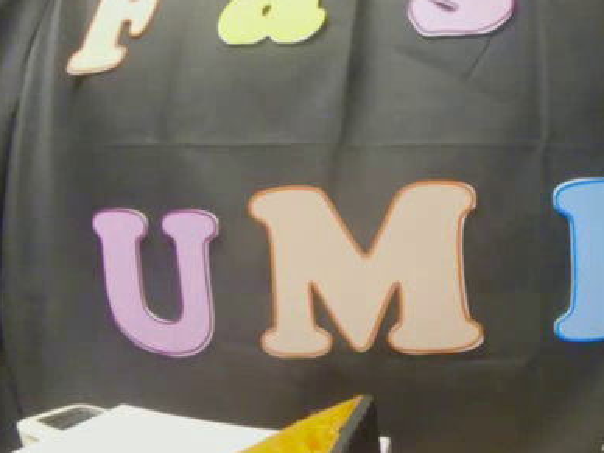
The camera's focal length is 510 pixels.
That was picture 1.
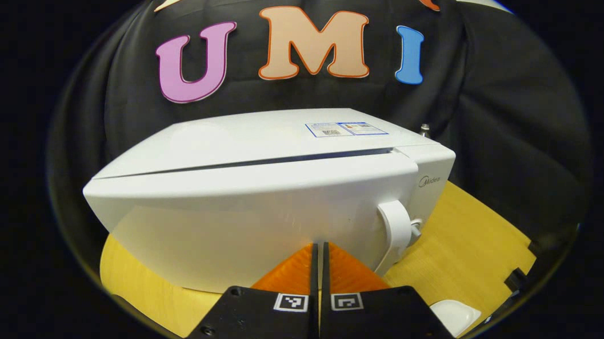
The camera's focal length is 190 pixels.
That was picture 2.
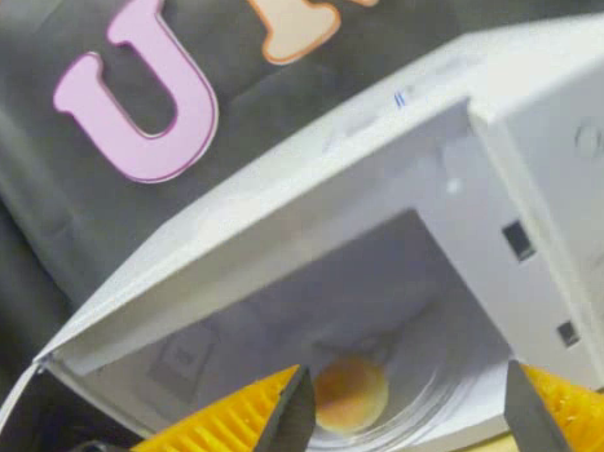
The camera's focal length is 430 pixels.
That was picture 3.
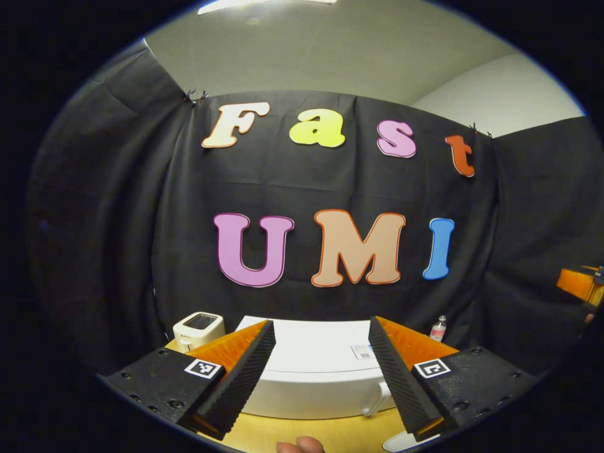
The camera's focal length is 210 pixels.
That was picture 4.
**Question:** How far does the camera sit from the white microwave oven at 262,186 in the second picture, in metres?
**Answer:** 0.106 metres.

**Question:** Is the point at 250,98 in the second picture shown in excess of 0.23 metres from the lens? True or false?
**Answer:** True.

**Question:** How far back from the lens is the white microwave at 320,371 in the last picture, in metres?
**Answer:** 0.253 metres.

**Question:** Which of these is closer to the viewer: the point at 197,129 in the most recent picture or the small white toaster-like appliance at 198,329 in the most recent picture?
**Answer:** The small white toaster-like appliance at 198,329 in the most recent picture.

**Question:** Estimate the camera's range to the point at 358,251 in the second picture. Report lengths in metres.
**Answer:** 0.154 metres.

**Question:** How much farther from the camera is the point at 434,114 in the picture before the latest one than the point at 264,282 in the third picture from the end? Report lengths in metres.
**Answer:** 0.063 metres.

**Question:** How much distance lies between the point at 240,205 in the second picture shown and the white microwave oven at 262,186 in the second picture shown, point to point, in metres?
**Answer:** 0.021 metres.

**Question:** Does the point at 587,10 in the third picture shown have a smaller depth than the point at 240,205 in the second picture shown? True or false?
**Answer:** False.

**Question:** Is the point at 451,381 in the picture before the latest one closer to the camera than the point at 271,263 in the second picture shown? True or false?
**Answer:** False.

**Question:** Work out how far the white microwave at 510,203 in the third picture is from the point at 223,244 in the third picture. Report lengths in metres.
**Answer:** 0.130 metres.

